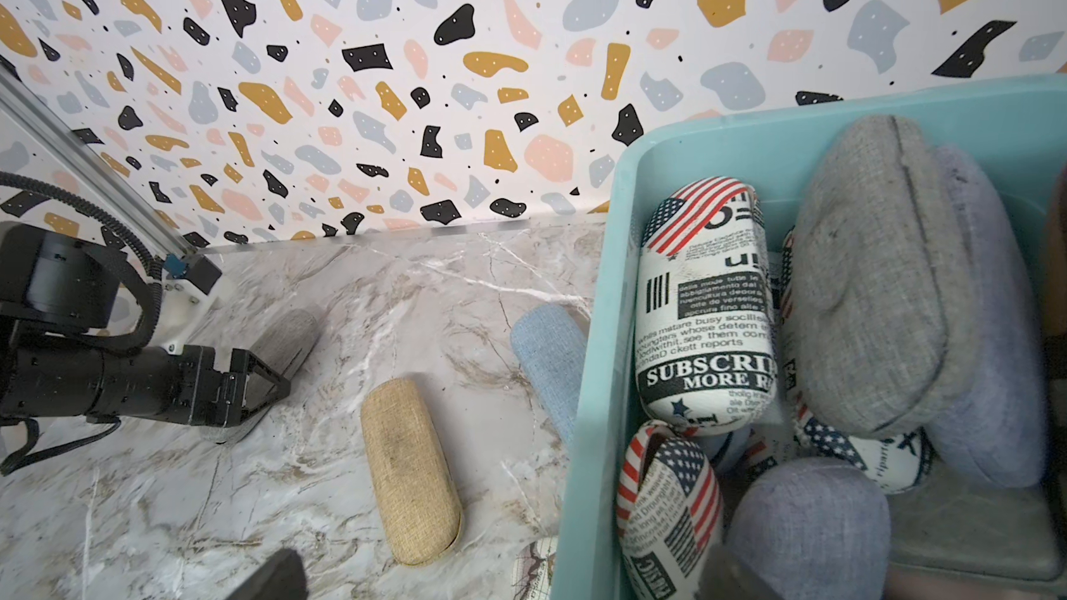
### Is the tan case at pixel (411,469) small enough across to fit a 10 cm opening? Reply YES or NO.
YES

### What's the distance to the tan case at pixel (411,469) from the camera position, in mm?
338 mm

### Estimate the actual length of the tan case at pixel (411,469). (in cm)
15.5 cm

